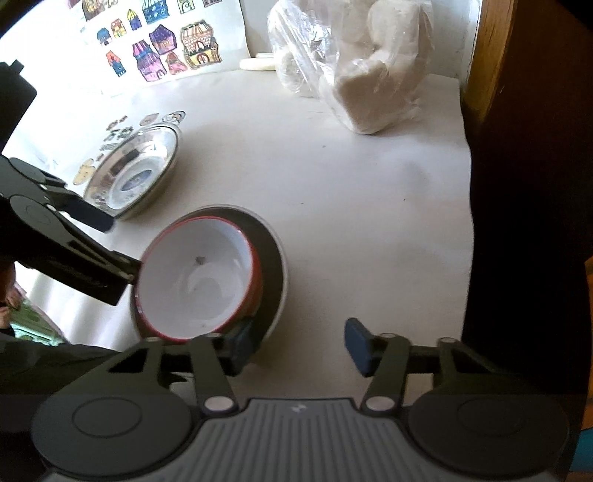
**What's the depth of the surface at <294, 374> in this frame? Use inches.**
7.5 in

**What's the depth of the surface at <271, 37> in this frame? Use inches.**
10.8 in

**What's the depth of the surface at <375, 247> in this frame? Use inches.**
8.8 in

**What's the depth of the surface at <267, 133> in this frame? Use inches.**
12.2 in

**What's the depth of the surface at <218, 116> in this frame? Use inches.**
13.7 in

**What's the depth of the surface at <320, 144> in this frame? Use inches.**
11.2 in

